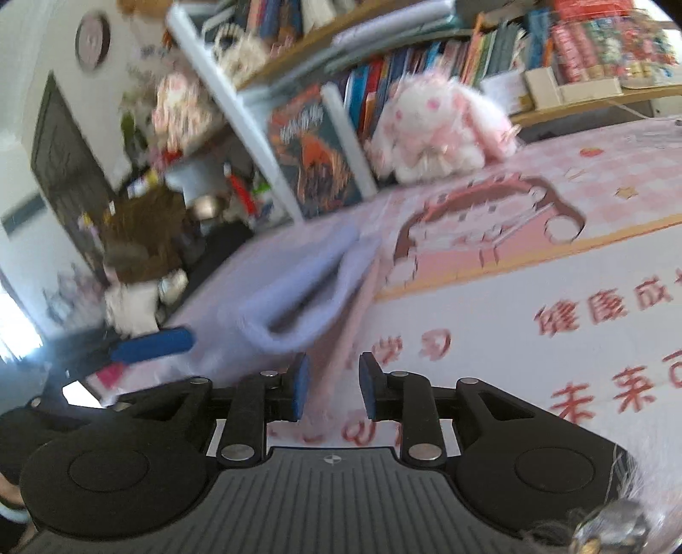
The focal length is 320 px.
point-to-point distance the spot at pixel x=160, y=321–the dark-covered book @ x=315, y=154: 18.5 in
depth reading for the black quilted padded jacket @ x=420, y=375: not visible
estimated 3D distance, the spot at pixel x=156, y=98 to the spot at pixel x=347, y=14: 26.1 in
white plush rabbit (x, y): x=434, y=132
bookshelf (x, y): x=426, y=64
